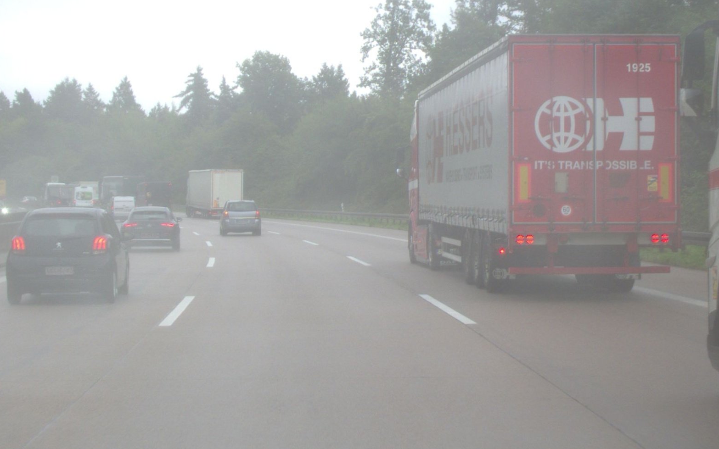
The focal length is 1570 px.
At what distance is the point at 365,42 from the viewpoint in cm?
2246

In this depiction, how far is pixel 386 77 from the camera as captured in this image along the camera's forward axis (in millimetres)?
22334

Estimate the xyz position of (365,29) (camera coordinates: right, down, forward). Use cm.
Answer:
(8, -275, 2231)

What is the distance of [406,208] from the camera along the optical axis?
22503 millimetres

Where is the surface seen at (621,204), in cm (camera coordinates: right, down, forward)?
(372, -28, 2241)

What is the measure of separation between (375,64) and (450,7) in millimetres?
1333

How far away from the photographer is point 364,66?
22.3 meters

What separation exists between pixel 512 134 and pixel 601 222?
177cm

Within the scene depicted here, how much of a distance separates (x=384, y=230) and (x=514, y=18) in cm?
351

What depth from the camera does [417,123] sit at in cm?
2253

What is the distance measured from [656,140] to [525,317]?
311 cm

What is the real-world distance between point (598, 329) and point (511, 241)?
382 cm

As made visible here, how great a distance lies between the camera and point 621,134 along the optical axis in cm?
2229

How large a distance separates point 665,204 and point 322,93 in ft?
16.8

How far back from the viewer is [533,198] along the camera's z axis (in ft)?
73.0

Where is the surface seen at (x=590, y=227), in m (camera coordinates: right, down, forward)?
(3.29, 0.04, 22.42)

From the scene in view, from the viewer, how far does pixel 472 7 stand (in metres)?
22.3

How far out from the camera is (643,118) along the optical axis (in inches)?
881
